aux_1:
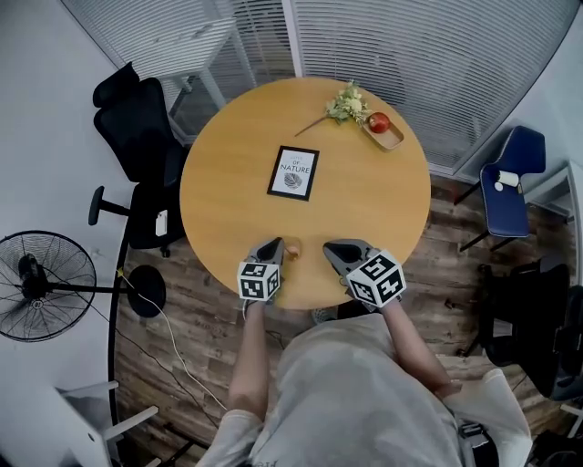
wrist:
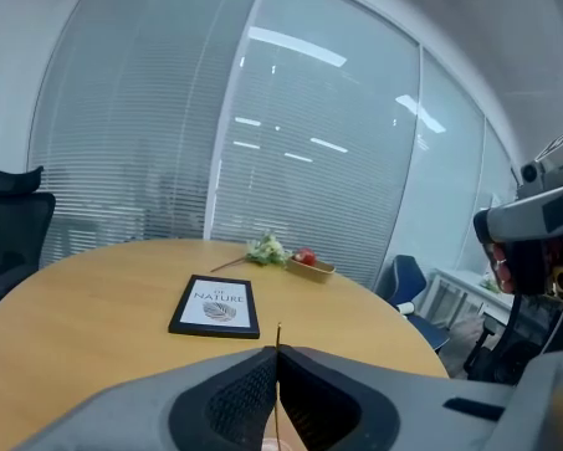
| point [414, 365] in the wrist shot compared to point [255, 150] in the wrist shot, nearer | point [414, 365] in the wrist shot |
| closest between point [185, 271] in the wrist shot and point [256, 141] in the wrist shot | point [185, 271] in the wrist shot |
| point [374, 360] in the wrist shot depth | 10.5 inches |
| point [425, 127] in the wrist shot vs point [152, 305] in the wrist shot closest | point [152, 305] in the wrist shot |
